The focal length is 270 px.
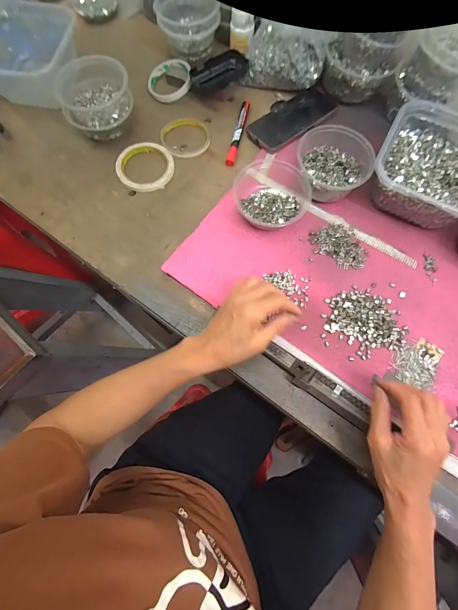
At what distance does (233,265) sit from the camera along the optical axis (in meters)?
0.418

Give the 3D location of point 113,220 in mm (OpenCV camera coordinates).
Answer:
(-190, -138, 445)

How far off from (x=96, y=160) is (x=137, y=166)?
0.073 meters

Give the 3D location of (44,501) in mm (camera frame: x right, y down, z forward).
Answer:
(-145, 155, 213)

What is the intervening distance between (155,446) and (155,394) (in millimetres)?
256

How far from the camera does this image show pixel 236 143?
0.480 meters

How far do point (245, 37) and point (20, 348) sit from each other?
26.33 inches

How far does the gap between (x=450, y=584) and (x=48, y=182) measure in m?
1.304

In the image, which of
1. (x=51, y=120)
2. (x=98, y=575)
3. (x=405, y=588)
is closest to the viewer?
(x=98, y=575)

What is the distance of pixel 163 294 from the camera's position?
412 mm

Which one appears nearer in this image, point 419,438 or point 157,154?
point 419,438

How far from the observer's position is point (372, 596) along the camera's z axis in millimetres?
281

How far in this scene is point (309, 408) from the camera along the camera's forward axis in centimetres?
37.0

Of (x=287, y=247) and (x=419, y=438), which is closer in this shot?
(x=419, y=438)

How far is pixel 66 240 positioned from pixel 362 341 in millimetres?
475

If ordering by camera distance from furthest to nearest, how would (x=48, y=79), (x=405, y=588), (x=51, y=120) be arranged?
(x=51, y=120)
(x=48, y=79)
(x=405, y=588)

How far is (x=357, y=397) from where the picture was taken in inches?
13.70

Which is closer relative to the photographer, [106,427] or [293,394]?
[106,427]

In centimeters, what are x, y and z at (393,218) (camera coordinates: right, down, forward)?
(26.8, -14.1, 44.1)

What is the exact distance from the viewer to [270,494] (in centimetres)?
51.1

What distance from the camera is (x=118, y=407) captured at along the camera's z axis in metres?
0.307

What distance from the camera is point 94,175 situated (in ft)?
1.516

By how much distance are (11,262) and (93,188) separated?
19.36 inches
